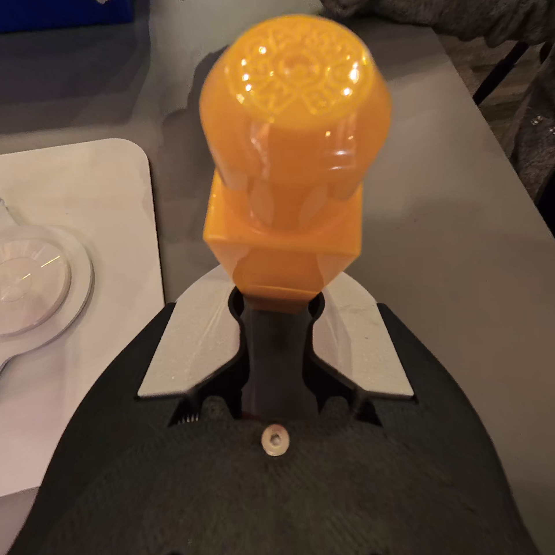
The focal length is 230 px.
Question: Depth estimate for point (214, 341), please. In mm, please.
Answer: ~75 mm

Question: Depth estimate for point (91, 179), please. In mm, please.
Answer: ~178 mm

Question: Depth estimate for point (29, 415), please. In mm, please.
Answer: ~133 mm

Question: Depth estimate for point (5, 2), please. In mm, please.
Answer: ~201 mm

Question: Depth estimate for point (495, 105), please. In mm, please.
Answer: ~1338 mm

